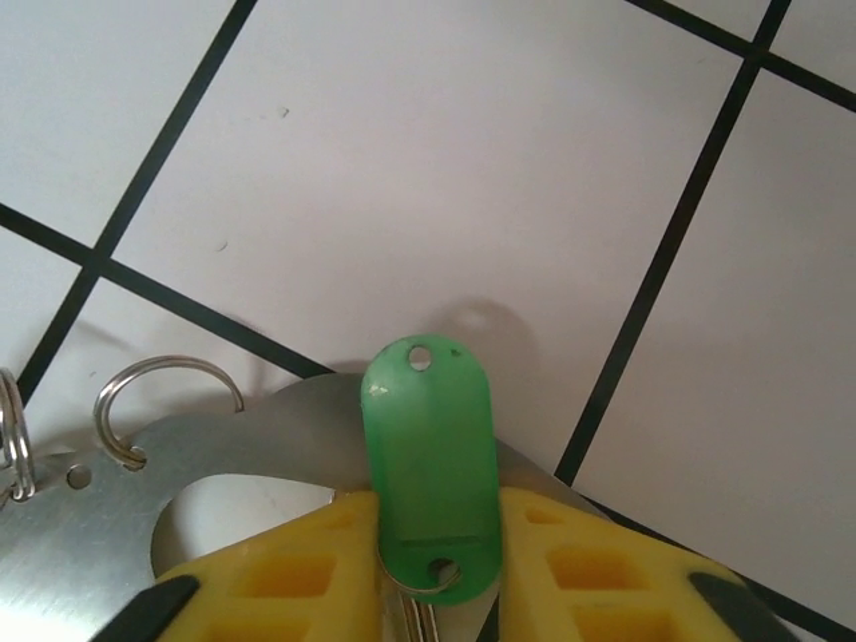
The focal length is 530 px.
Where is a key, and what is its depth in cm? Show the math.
Position in the image: (428, 462)
Edge pixels: (418, 336), (448, 605)
Apparent span = √((448 − 418)² + (605 − 336)²) = 271 px
True span ≈ 4.6 cm
Depth = focal length × true span / apparent span = 530 × 4.6 / 271 = 9.0 cm
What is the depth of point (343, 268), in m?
0.103
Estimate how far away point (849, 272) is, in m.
0.106
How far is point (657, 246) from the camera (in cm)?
10.5
